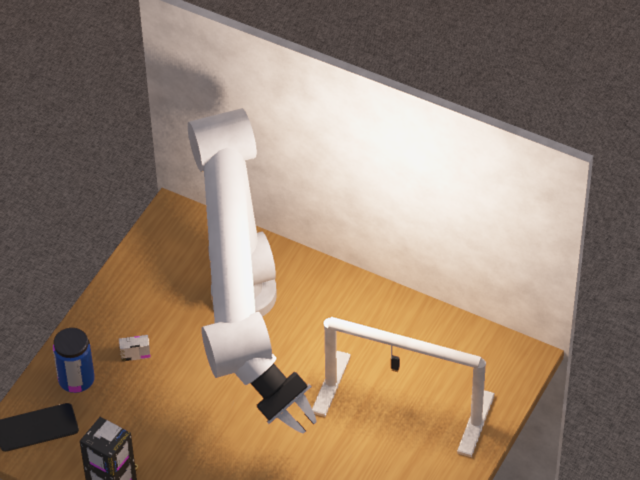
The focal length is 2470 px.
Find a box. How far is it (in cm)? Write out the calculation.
Pixel: (134, 348)
Opposite edges: (120, 350), (148, 346)
Size in the image = √((148 - 120)² + (350 - 346)²) = 28 px
Real size ≈ 5.9 cm
Distance from the camera = focal length × real size / size in the image = 2470 × 5.9 / 28 = 520.5 cm
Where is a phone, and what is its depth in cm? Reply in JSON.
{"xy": [37, 427], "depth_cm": 496.8}
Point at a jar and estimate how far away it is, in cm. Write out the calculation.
Pixel: (73, 360)
Opposite edges: (55, 363), (91, 357)
Size in the image = √((91 - 55)² + (363 - 357)²) = 36 px
Real size ≈ 7.4 cm
Distance from the camera = focal length × real size / size in the image = 2470 × 7.4 / 36 = 507.7 cm
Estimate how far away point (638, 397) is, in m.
5.909
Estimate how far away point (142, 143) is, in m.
6.448
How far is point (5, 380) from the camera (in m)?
5.967
